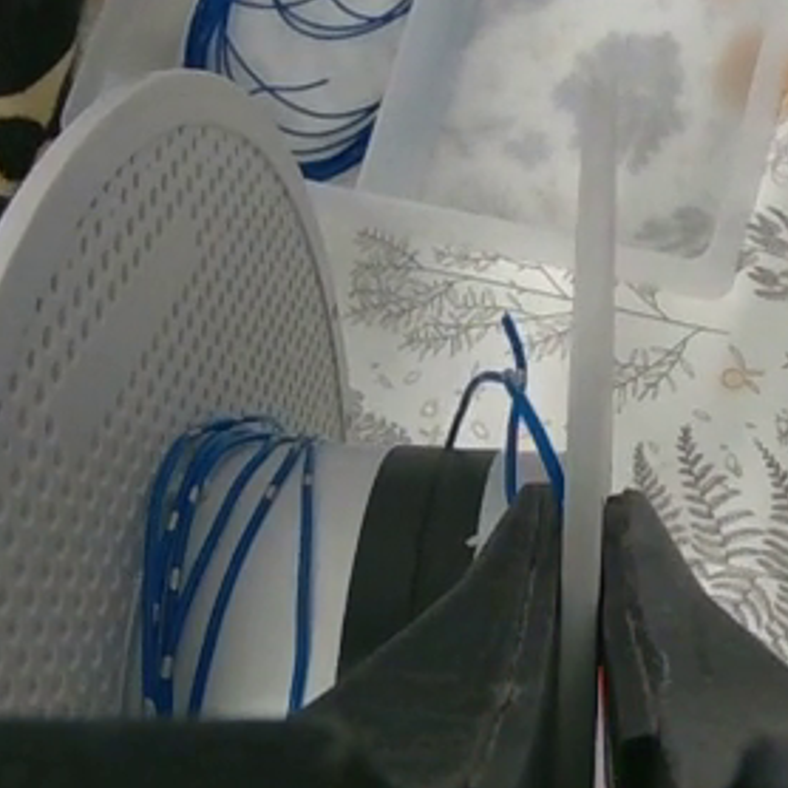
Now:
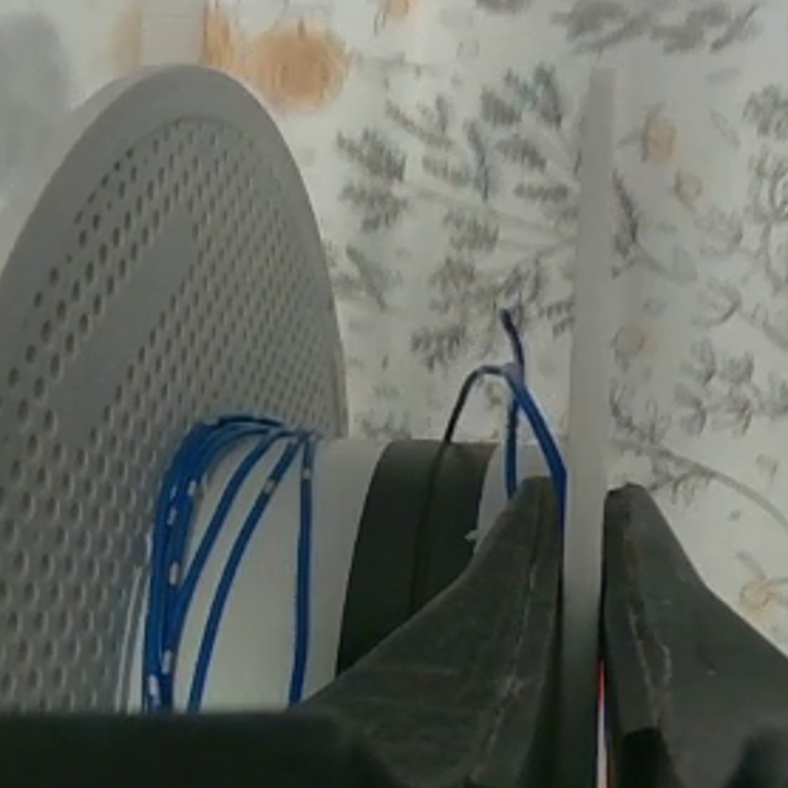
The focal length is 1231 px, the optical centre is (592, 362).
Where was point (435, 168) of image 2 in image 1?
out of view
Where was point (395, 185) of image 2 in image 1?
out of view
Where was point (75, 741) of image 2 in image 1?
on the gripper
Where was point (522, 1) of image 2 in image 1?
out of view
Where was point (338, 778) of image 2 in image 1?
on the gripper
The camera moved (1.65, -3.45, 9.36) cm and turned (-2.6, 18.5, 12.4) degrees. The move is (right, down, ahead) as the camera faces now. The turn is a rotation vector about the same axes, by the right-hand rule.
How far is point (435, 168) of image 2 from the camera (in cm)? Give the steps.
In image 1: out of view, so can't triangulate
Depth by eye ≈ 40.2 cm
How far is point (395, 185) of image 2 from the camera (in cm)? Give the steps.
In image 1: out of view, so can't triangulate
Depth by eye ≈ 40.0 cm
